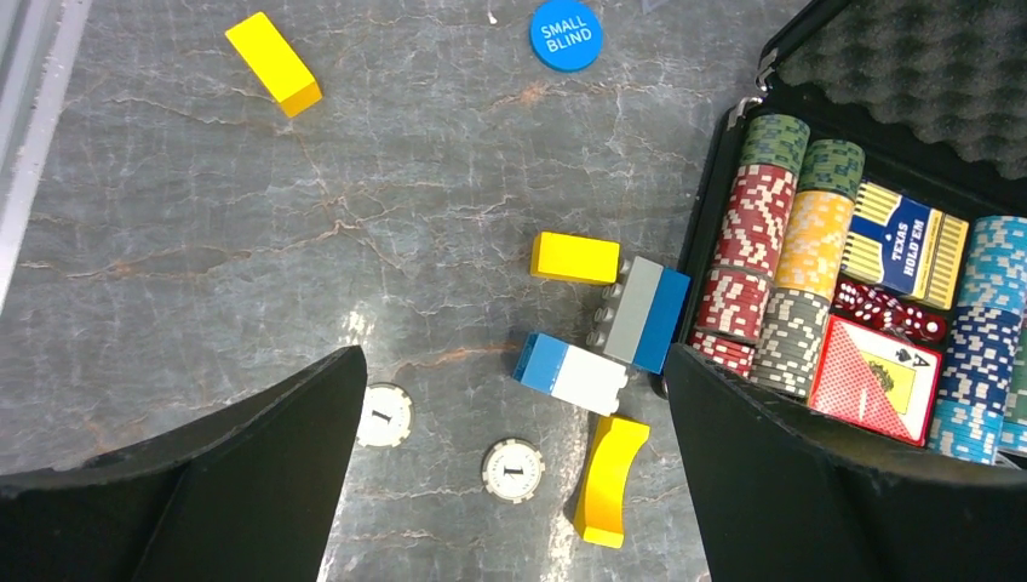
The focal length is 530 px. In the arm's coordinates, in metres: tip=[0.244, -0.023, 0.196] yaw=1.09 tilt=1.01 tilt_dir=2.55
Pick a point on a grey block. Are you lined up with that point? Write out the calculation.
Grey block: at (614, 336)
Where the gripper would land if lowered straight down: (470, 356)
Offset right in the image ≈ 0.084 m
Offset up in the image ≈ 0.011 m
Image right, in the arm's axes = (cos(yaw), sin(yaw)) = (cos(1.09), sin(1.09)) = (0.462, 0.887)
Image up, in the arm's axes = (-sin(yaw), cos(yaw)) = (-0.887, 0.462)
Move = offset right × image right + offset up × image up = 0.084 × (0.462, 0.887) + 0.011 × (-0.887, 0.462) = (0.029, 0.080) m
Goal = tip + move = (0.244, -0.023) + (0.029, 0.080) = (0.273, 0.057) m
Distance to move = √(0.029² + 0.080²) = 0.085 m
Lined up (within 0.02 m)? 0.085 ≥ 0.02, so no
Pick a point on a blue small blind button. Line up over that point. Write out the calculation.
Blue small blind button: at (564, 23)
Where the gripper would land if lowered straight down: (470, 356)
Offset right in the image ≈ 0.062 m
Offset up in the image ≈ 0.223 m
Image right, in the arm's axes = (cos(yaw), sin(yaw)) = (cos(1.09), sin(1.09)) = (0.462, 0.887)
Image up, in the arm's axes = (-sin(yaw), cos(yaw)) = (-0.887, 0.462)
Move = offset right × image right + offset up × image up = 0.062 × (0.462, 0.887) + 0.223 × (-0.887, 0.462) = (-0.169, 0.158) m
Goal = tip + move = (0.244, -0.023) + (-0.169, 0.158) = (0.075, 0.135) m
Distance to move = √((-0.169)² + 0.158²) = 0.231 m
Already lined up (within 0.02 m)? 0.231 ≥ 0.02, so no
